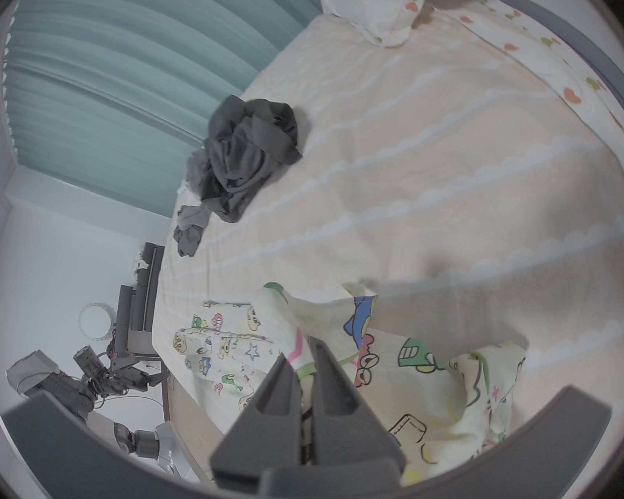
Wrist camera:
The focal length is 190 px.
What's the range from the camera to the spot at pixel column 339, row 250? (in mm) 206
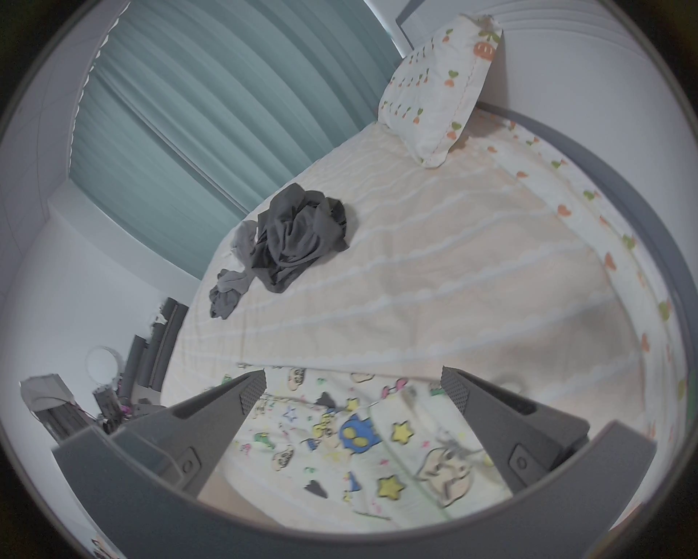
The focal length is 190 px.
What's the range from the camera to the spot at pixel column 340, row 395? (in mm) 233
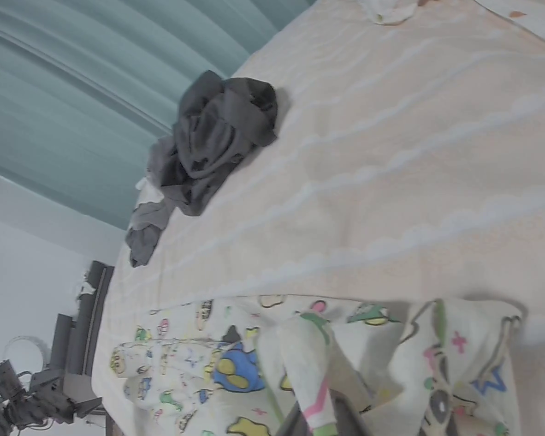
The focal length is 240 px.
What's the range from the camera to the spot at pixel column 496, row 256? (in mm) 100
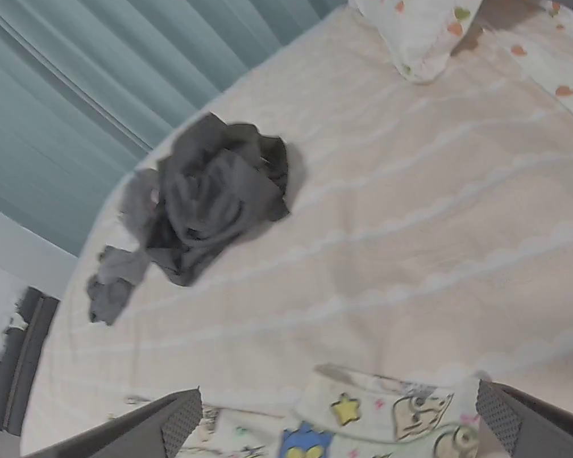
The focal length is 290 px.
What's the range from the camera to the spot at pixel column 74, row 278? (in mm) 1230
